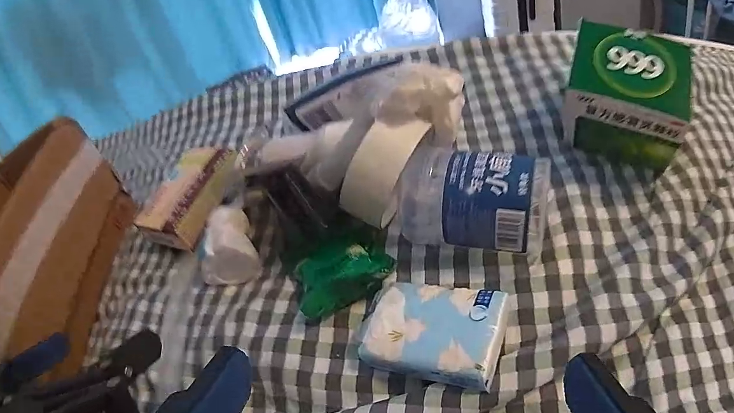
If the cardboard box at pixel x=626, y=107 were picked up and set down at the tape roll, it would have traveled across the image to the left.
Along the image's vertical axis, the blue floral tissue pack is displaced from the tape roll in this direction: down.
Considering only the image's vertical axis, the way the blue floral tissue pack lies from the cardboard box at pixel x=626, y=107 is down.
Left/right direction to push the white bottle to the cardboard box at pixel x=626, y=107: right.
For the cardboard box at pixel x=626, y=107 to get to the blue floral tissue pack, it must be dragged across the image to the left.
The white bottle is the target; the vertical direction the blue floral tissue pack needs to travel in the image is up.
